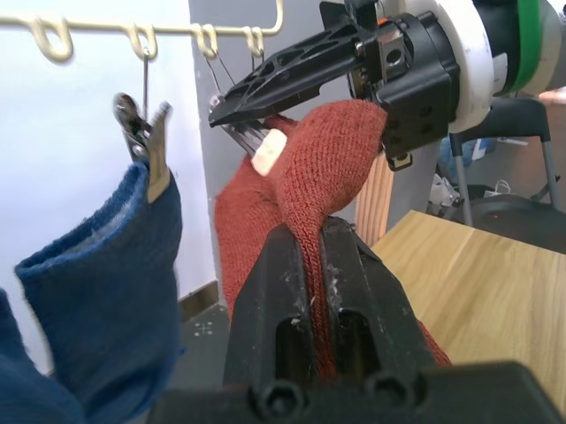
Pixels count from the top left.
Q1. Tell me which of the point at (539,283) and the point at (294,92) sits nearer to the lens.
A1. point at (294,92)

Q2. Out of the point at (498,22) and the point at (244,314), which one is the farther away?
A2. point at (498,22)

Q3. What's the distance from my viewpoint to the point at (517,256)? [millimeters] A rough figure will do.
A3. 450

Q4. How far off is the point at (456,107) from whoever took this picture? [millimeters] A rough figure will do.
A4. 145

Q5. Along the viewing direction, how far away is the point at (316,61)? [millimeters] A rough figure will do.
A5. 135

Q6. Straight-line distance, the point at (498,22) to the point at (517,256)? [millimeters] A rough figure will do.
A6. 414

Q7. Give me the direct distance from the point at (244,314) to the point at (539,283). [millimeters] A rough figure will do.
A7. 459

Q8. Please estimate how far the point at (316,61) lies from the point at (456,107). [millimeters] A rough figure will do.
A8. 63

